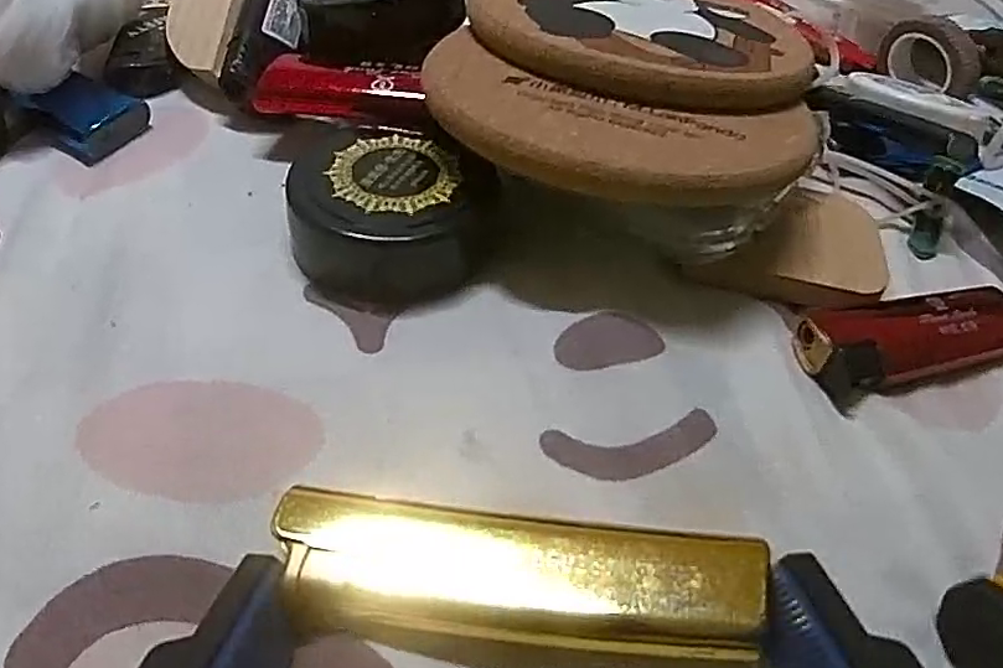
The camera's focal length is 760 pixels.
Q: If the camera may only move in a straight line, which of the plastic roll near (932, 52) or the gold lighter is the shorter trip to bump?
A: the gold lighter
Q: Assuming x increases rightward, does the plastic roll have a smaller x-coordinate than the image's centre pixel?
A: no
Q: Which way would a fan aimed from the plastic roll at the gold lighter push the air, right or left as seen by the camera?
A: left
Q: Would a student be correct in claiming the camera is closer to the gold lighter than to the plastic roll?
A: yes
